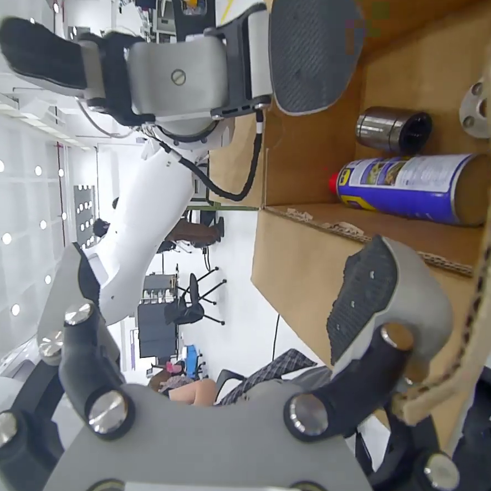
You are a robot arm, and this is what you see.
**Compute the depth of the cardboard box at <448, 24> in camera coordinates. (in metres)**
0.252 meters

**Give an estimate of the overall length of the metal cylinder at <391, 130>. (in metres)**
0.082 meters

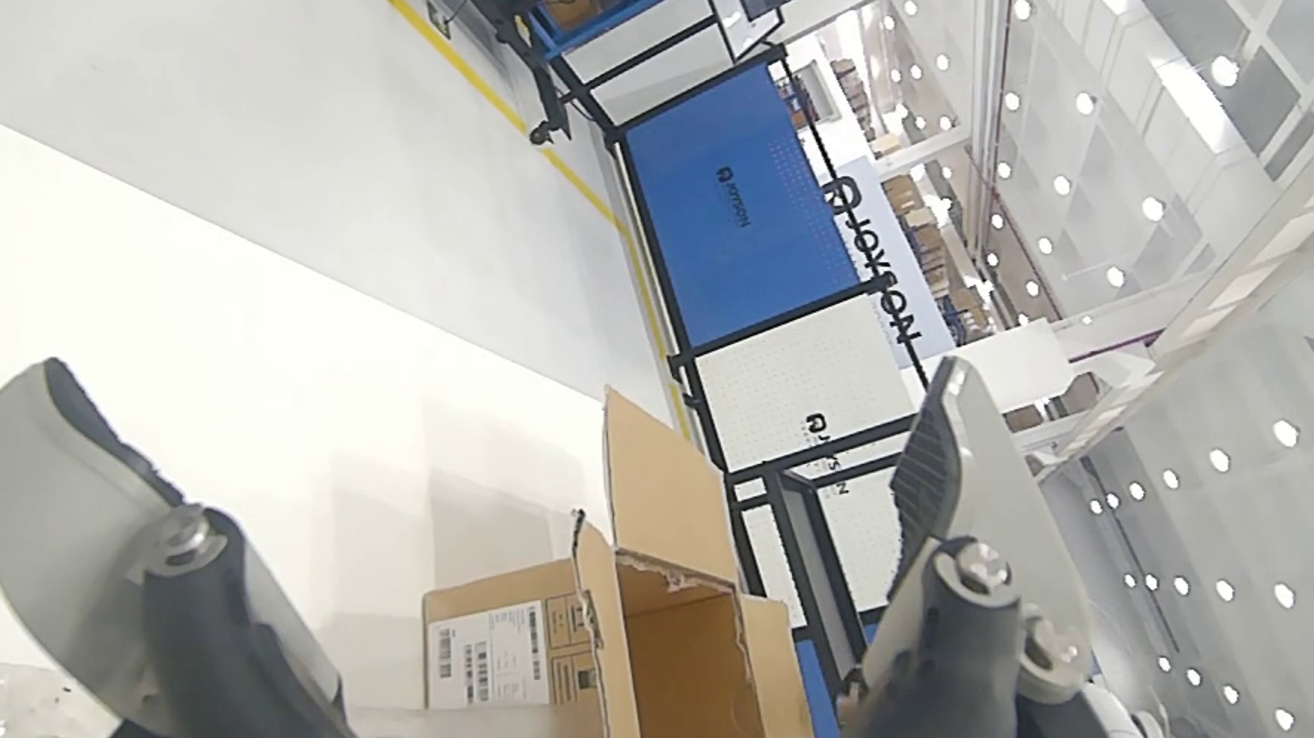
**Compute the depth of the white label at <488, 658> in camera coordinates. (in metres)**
0.474 meters

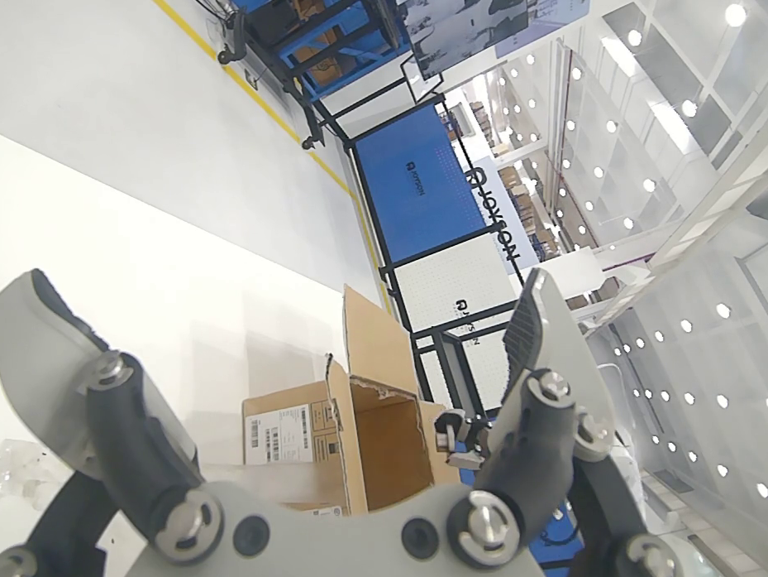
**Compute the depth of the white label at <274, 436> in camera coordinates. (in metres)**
0.477 meters

